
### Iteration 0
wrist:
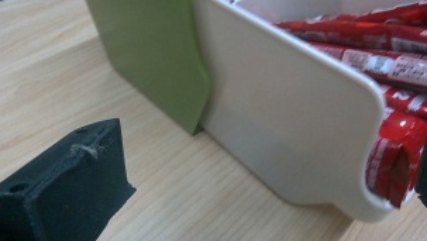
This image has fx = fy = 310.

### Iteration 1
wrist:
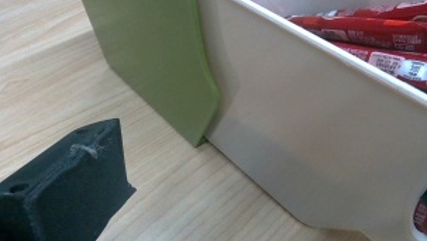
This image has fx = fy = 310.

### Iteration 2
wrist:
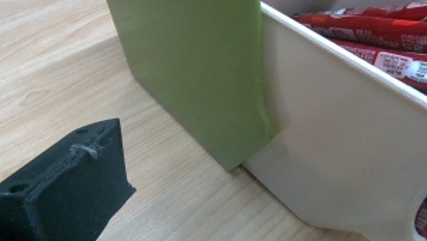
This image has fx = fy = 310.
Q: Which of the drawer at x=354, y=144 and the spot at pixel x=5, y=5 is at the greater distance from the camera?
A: spot at pixel x=5, y=5
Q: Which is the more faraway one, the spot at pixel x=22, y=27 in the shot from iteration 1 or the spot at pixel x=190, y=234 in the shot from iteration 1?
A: spot at pixel x=22, y=27 in the shot from iteration 1
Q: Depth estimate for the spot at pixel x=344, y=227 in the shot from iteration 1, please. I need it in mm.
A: 127
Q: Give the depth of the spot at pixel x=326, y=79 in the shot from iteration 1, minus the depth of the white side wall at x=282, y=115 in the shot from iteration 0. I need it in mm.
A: -52
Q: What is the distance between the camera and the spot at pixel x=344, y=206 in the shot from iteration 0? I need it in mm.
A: 140
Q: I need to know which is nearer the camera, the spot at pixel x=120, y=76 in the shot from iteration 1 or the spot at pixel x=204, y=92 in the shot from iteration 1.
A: spot at pixel x=204, y=92 in the shot from iteration 1
